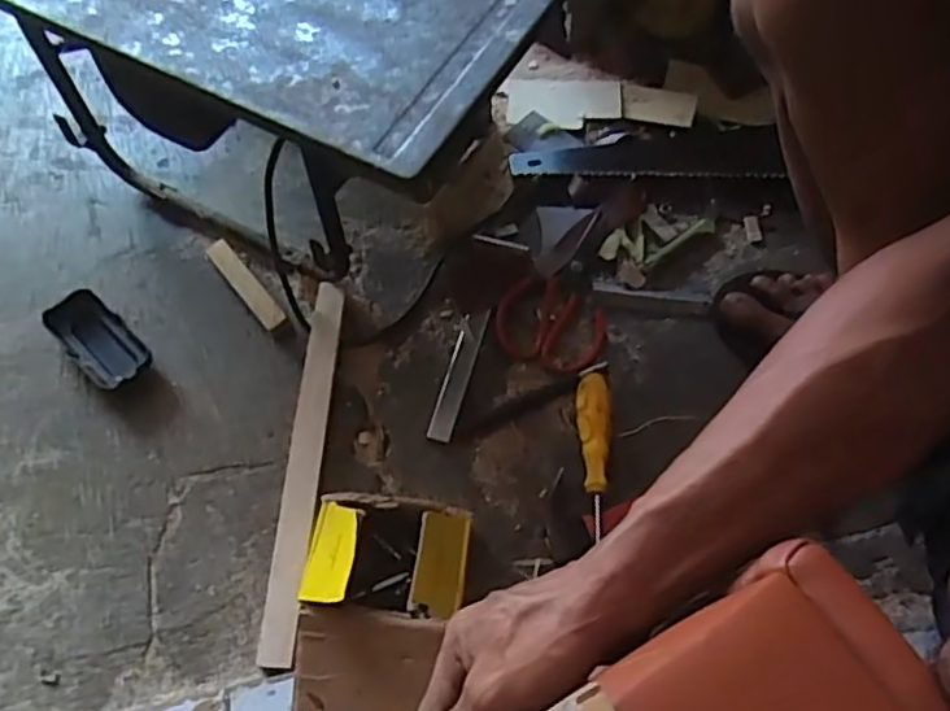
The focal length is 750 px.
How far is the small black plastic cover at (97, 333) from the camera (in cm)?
68.3
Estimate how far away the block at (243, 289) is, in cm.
70.3
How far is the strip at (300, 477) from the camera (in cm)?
62.8
